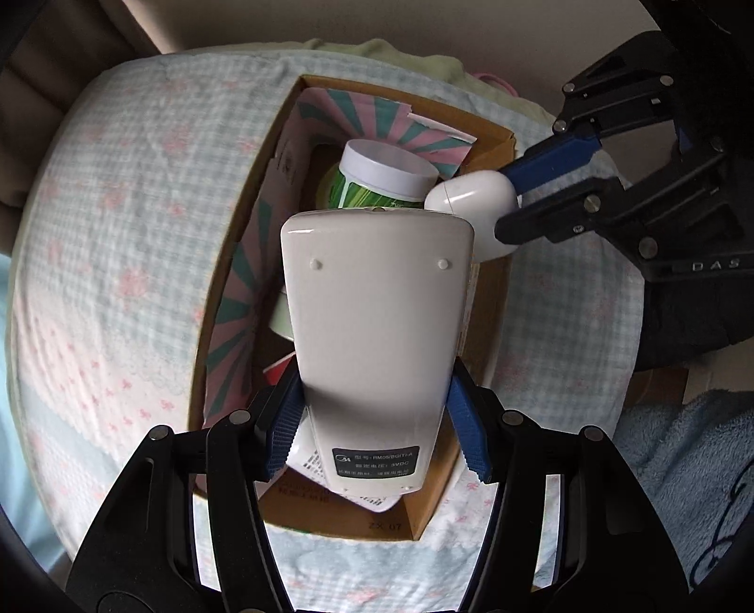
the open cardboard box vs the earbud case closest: the earbud case
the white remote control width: 5.3 cm
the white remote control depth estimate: 8.8 cm
